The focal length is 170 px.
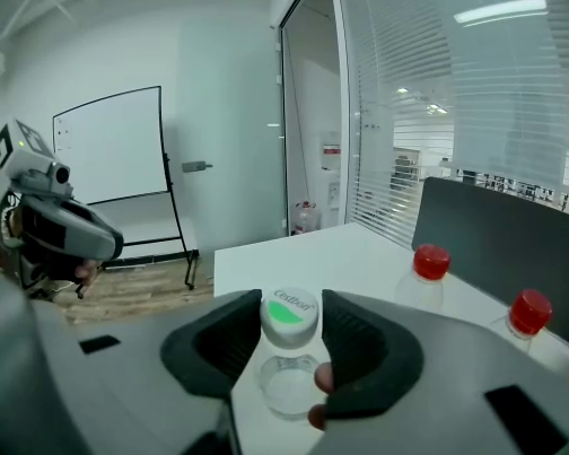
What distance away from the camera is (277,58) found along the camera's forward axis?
1.131 metres

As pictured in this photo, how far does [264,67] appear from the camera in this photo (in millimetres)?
1133

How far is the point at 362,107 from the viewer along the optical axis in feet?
1.905

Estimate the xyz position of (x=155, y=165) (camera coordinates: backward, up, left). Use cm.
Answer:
(-117.6, 49.5, 109.7)

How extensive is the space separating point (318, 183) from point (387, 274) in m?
1.700

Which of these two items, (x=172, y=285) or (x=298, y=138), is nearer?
(x=172, y=285)

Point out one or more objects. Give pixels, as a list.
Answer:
- small clear bottle [291, 384]

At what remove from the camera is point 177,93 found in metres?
0.975

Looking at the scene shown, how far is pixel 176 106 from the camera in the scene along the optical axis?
3.329ft

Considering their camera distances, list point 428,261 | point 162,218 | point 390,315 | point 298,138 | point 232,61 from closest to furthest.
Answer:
point 390,315 → point 428,261 → point 232,61 → point 162,218 → point 298,138

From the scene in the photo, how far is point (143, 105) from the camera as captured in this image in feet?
3.117

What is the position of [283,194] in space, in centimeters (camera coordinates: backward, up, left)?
(-165.3, 32.3, 0.6)

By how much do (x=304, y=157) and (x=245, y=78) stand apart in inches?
39.95

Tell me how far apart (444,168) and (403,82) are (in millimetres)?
327

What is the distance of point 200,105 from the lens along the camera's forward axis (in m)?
1.078

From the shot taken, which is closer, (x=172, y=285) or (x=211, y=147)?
(x=211, y=147)

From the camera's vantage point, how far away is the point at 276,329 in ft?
0.317

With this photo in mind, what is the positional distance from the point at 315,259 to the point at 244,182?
1.150 m
